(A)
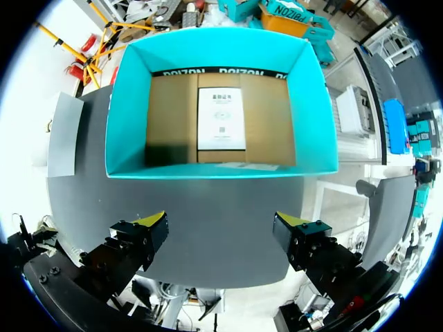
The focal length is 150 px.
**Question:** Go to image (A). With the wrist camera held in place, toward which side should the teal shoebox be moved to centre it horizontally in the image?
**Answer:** Right

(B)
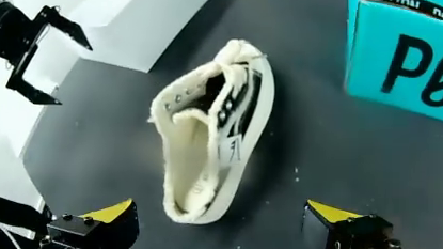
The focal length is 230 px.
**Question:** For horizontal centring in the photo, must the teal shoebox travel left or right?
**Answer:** Left

